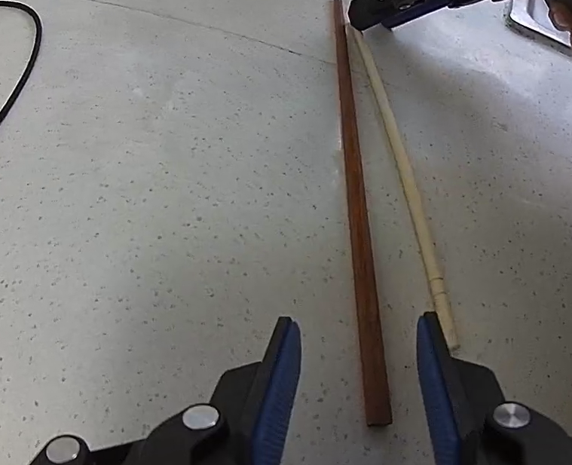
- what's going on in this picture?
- a gripper is over a speckled pale surface with two long thin sticks lying on it, one dark and one light, plus a bit of another dark gripper-like thing at the top.
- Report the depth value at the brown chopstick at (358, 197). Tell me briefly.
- The distance between the lens and the brown chopstick at (358, 197) is 182 mm.
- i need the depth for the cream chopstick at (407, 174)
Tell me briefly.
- Looking through the camera, the cream chopstick at (407, 174) is about 189 mm away.
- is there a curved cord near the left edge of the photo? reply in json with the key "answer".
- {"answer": "yes"}
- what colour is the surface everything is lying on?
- light grey with dark specks
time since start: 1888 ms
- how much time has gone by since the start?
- 1888 ms have gone by since the start.
